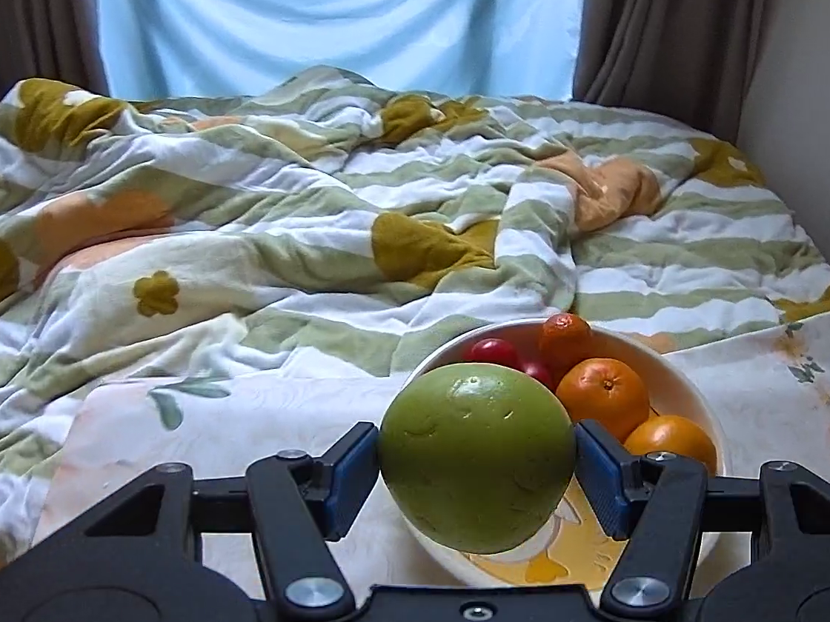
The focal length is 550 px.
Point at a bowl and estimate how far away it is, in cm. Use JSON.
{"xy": [570, 547], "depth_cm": 27.7}
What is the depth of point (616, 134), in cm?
112.3
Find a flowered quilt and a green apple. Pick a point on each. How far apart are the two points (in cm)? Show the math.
Flowered quilt: pixel (331, 223), depth ≈ 73.4 cm
Green apple: pixel (476, 443), depth ≈ 12.2 cm
Difference across the image ≈ 24.8 cm
Depth difference = 73.4 - 12.2 = 61.2 cm
Straight-line distance = √(difference across the image² + depth difference²) = √(24.8² + 61.2²) = 66.0 cm
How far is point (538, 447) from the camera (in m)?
0.125
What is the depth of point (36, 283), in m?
0.659
